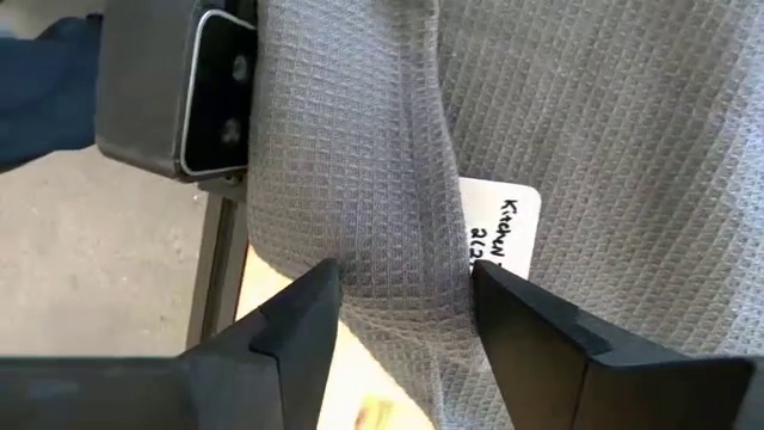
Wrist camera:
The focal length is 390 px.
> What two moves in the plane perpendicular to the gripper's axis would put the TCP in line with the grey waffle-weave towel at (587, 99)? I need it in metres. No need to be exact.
right by 0.06; up by 0.05
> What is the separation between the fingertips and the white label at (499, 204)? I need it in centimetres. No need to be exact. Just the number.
4
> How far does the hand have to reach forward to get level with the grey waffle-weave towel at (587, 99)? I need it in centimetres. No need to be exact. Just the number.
3
